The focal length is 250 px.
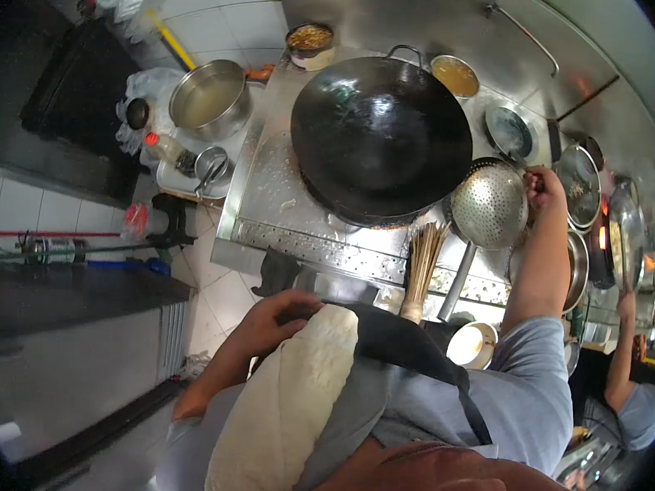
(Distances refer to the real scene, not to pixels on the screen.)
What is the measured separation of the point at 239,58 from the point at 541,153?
1.344 meters

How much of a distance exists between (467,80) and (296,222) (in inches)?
28.52

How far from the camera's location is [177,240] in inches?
52.51

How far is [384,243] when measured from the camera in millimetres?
704

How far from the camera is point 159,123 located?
0.872 m

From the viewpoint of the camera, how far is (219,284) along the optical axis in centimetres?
142.0

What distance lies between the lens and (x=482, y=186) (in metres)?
0.606

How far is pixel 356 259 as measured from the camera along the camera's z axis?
2.273 ft

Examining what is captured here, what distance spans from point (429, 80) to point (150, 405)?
1.831m

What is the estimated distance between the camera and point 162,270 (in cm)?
123.1

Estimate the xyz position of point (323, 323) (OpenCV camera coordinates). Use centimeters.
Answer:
(-0.4, 8.4, 26.5)

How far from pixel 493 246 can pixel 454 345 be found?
0.303m

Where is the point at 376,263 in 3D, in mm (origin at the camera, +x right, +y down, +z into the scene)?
(135, 50, 689)

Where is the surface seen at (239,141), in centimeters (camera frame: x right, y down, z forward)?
(-30.5, -36.0, 79.0)

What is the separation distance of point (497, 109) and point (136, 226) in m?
1.614

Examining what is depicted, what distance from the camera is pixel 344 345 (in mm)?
242

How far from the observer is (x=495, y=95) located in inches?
26.42
